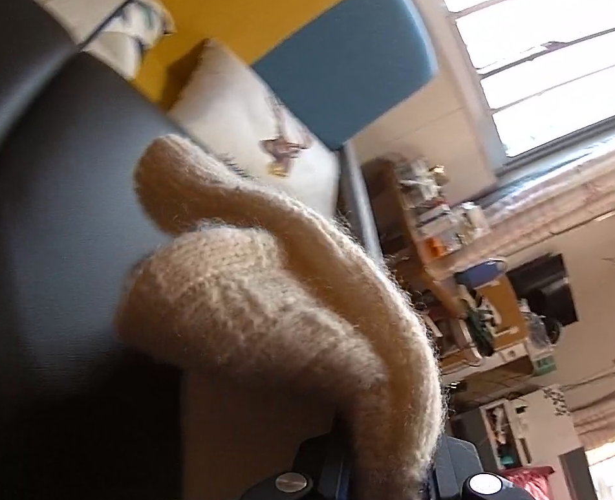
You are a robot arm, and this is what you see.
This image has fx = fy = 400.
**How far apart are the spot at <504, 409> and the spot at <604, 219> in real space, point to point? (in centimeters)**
154.0 cm

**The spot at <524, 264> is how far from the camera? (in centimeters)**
225.7 cm

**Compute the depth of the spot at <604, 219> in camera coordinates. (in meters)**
1.888 m

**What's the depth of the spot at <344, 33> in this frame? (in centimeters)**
85.6 cm

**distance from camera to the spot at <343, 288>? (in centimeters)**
10.3 cm

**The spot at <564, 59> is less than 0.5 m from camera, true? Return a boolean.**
false

